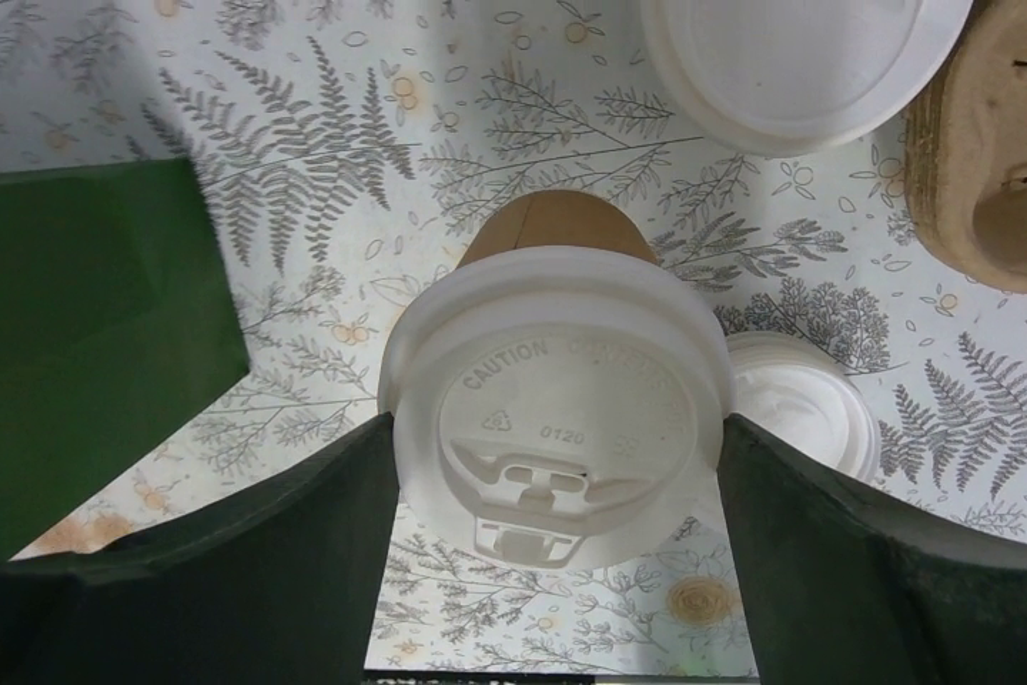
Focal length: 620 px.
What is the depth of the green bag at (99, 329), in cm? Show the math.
True span: about 12.3 cm
Edge pixels: (99, 167), (99, 488)
Apparent span = 488 - 167 = 321 px
Distance = focal length * true span / apparent span = 620 * 12.3 / 321 = 23.8 cm
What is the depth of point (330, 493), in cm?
10.2
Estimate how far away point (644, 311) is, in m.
0.13
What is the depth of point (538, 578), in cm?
37.4
